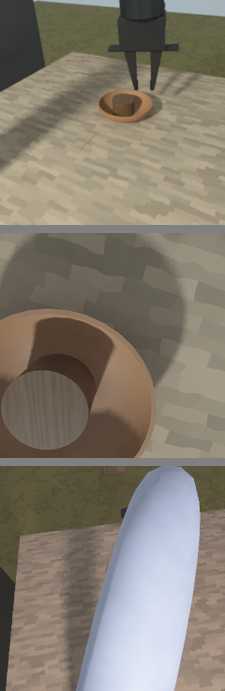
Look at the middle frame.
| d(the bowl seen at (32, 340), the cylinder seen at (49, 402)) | 0.046 m. |
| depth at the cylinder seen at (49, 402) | 0.174 m. |
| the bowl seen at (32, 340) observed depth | 0.199 m. |
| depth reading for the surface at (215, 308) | 0.195 m. |
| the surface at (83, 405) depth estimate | 0.173 m. |
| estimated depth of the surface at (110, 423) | 0.211 m. |
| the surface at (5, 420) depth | 0.178 m. |
